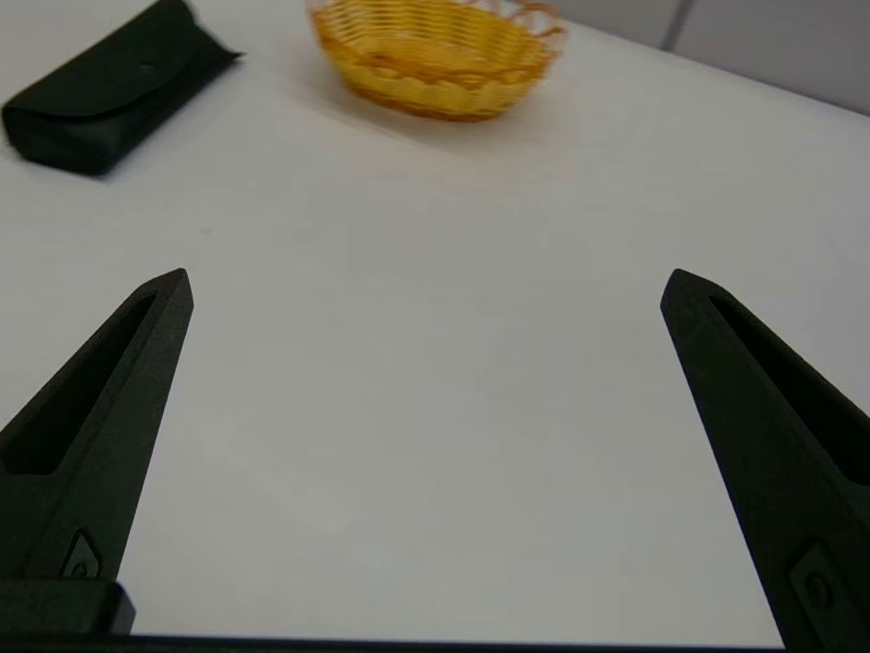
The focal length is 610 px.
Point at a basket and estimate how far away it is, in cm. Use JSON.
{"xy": [440, 48], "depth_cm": 47.2}
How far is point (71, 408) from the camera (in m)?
0.09
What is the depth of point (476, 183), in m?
0.39
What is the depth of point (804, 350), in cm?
30.5
